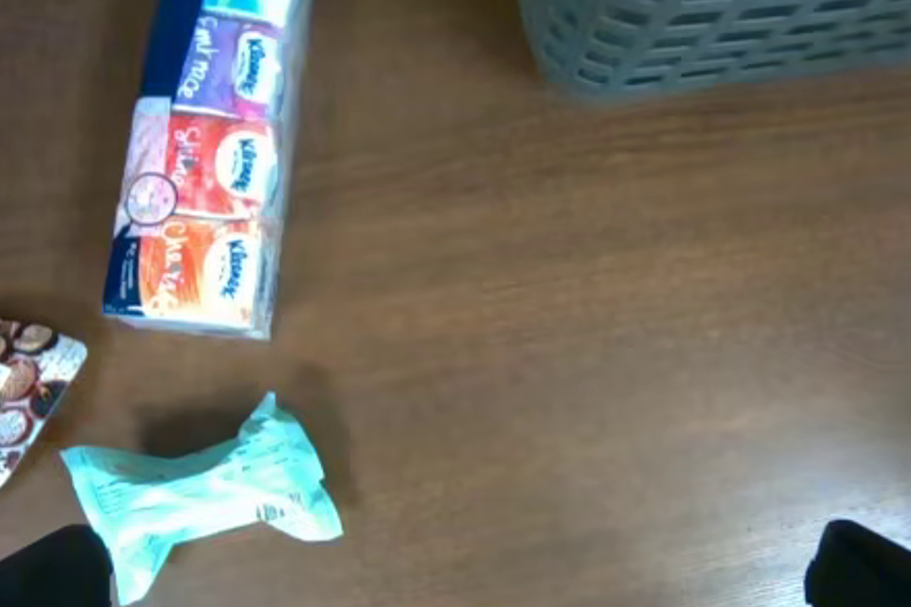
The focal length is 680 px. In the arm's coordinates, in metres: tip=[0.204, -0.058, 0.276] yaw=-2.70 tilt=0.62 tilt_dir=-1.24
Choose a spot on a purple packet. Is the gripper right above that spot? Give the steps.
Purple packet: at (230, 83)
Spot straight below the gripper: (440, 464)
Offset right in the picture ≈ -0.113 m
Offset up in the picture ≈ 0.193 m
Picture right, in the arm's axes = (cos(yaw), sin(yaw)) = (cos(-2.70), sin(-2.70)) = (-0.904, -0.427)
Picture up, in the arm's axes = (-sin(yaw), cos(yaw)) = (0.427, -0.904)
Move = offset right × picture right + offset up × picture up = -0.113 × (-0.904, -0.427) + 0.193 × (0.427, -0.904) = (0.185, -0.126) m
Goal = tip + move = (0.204, -0.058) + (0.185, -0.126) = (0.389, -0.184) m
Length of the move = √(0.185² + (-0.126)²) = 0.224 m
Lined up (within 0.02 m)? 0.224 ≥ 0.02, so no
